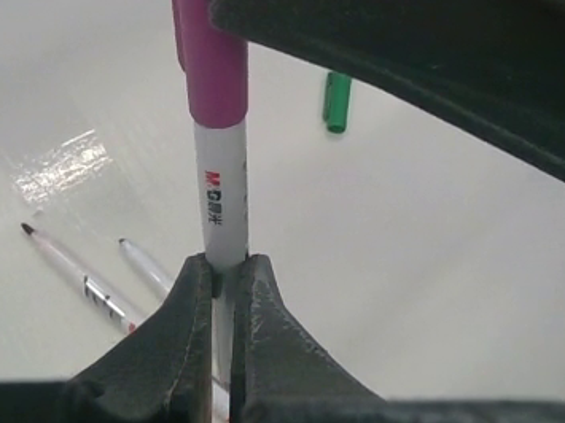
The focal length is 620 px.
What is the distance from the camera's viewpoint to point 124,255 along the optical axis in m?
0.292

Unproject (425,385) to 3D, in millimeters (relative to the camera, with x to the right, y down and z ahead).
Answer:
(73, 88, 324)

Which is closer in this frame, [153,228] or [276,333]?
[276,333]

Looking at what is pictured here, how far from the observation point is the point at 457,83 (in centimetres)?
9.5

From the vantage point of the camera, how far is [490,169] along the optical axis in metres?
0.387

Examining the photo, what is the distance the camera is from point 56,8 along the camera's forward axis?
0.322m

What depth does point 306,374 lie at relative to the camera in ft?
0.270

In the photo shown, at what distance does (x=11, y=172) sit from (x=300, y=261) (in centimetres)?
14.8

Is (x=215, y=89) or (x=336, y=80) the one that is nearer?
(x=215, y=89)

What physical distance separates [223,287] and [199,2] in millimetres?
60

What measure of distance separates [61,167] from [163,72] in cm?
7.8

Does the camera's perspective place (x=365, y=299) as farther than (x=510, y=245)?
No

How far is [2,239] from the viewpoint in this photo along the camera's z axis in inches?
10.87

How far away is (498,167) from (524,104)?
30.8 cm

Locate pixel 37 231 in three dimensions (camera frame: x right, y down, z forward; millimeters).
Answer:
(-113, 9, 282)

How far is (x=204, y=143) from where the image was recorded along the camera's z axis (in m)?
0.117

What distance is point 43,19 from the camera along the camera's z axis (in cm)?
31.8

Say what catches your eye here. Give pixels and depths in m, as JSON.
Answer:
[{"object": "purple cap", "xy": [215, 80], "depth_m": 0.105}, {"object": "loose green cap", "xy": [336, 100], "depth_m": 0.355}, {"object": "white pen", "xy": [223, 182], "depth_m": 0.123}]
